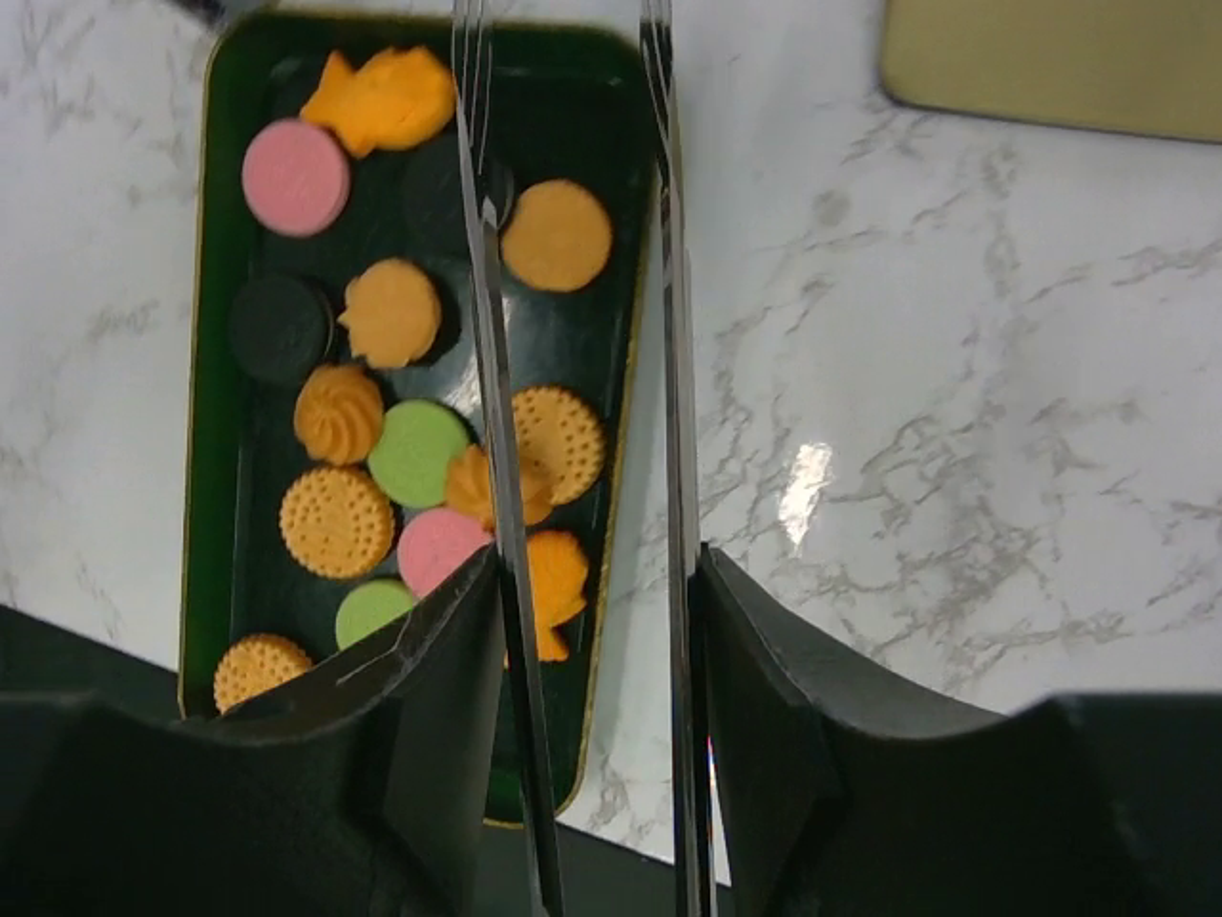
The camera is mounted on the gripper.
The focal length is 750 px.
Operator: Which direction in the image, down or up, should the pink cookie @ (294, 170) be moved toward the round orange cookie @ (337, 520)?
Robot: Down
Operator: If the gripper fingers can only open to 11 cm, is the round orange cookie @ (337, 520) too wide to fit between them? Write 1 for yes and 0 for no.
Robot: 0
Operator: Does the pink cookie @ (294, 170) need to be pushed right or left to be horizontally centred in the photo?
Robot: Right
